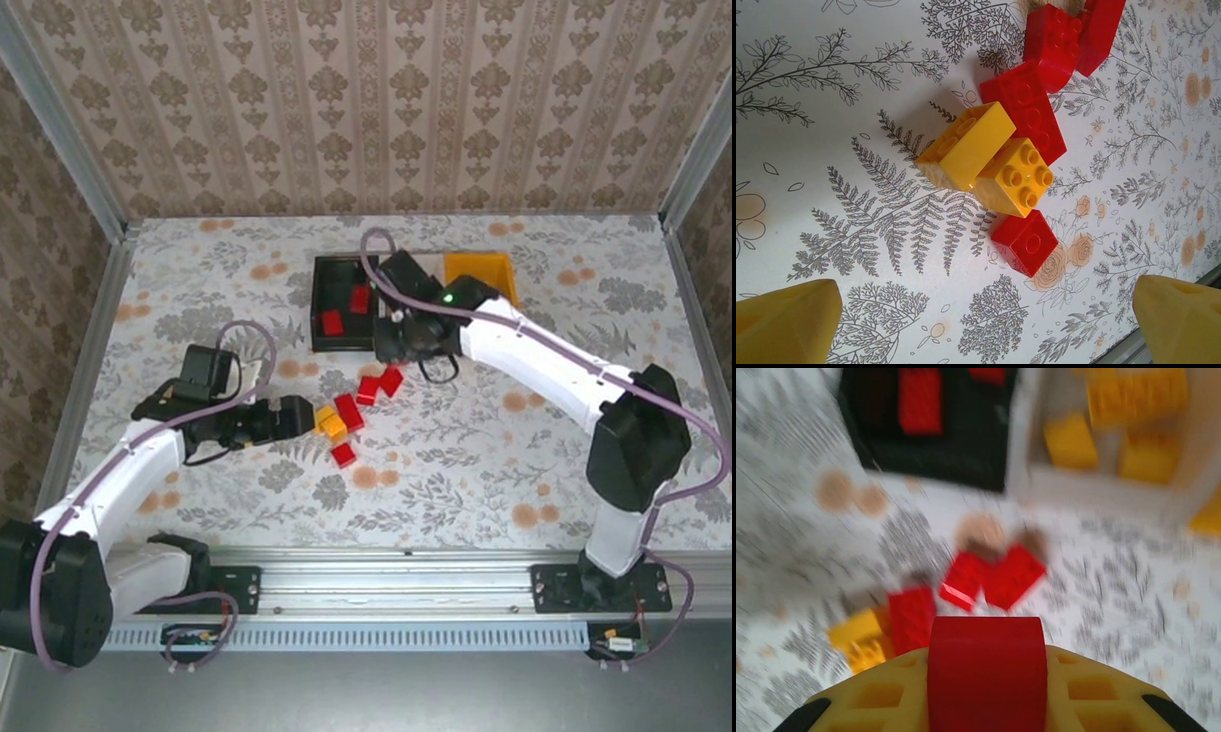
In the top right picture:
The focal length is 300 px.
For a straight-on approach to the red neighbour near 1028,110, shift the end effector 1.0 in to the right and 1.3 in up.
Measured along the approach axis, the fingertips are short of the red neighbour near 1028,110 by 4.4 in.
